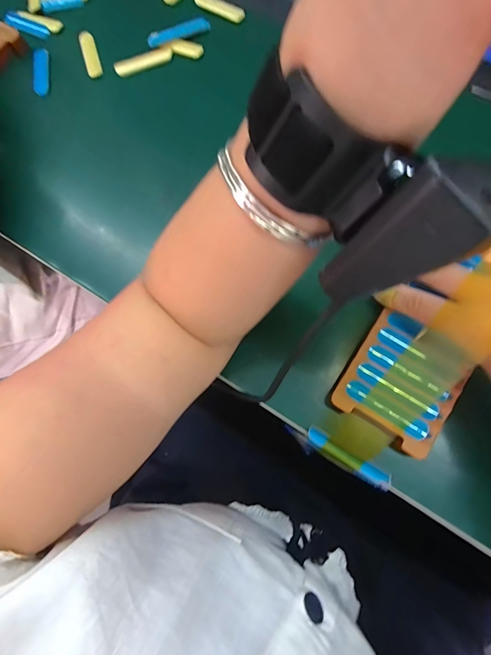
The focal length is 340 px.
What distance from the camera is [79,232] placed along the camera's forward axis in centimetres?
45.7

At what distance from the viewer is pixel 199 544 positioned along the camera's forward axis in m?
0.197

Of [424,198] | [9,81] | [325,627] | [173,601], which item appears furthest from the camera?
[9,81]

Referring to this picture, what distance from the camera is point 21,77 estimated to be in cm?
35.9

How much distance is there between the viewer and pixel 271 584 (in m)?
0.200

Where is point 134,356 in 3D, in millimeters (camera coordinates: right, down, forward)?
(-63, 16, 189)

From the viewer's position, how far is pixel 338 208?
133 mm

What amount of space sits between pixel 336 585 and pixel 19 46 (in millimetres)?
665

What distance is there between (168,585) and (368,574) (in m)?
0.339

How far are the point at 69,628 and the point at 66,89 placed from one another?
45.4 centimetres

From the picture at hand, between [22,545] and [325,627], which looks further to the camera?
[325,627]

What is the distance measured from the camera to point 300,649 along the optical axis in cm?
17.2

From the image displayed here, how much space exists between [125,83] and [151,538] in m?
0.431

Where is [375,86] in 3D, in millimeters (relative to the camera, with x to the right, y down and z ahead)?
(39, -72, 101)

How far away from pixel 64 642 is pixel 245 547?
4.38 inches

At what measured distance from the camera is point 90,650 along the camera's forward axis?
127 millimetres

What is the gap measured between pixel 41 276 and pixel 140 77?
31.2 centimetres

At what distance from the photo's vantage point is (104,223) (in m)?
0.472

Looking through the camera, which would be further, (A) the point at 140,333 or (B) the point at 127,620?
(A) the point at 140,333

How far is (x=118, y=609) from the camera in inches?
5.73

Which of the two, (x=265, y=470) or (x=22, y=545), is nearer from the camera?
(x=22, y=545)

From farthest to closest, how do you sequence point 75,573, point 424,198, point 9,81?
point 9,81, point 75,573, point 424,198

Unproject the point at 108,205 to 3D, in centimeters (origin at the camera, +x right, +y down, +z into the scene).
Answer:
(-18.7, -16.6, 45.9)
